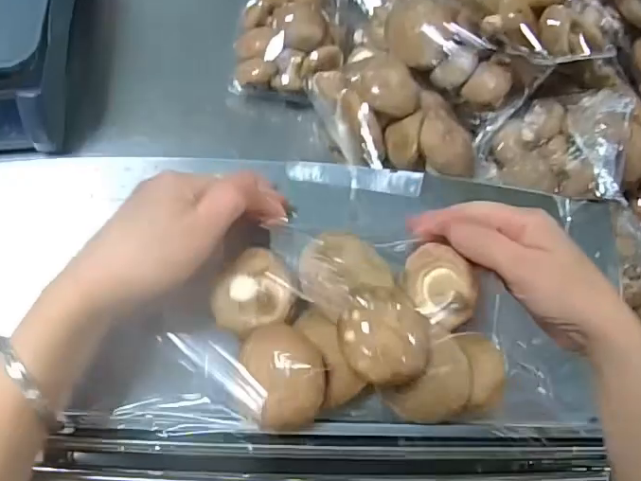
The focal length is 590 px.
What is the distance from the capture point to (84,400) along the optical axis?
33.9cm

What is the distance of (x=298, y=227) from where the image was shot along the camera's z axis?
396 millimetres

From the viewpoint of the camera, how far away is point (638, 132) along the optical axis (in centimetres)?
50.5

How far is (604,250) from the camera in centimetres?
43.9

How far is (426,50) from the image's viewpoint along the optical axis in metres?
0.533

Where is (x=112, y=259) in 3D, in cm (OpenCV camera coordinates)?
(-10.3, 0.8, 27.9)

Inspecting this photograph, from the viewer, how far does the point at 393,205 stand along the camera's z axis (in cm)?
41.2

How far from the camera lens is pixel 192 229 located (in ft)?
0.965

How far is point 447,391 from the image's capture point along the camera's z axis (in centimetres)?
33.1

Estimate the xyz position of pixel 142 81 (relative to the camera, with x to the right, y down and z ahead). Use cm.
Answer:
(-18.7, -18.5, 61.7)

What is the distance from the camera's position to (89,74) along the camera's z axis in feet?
1.950
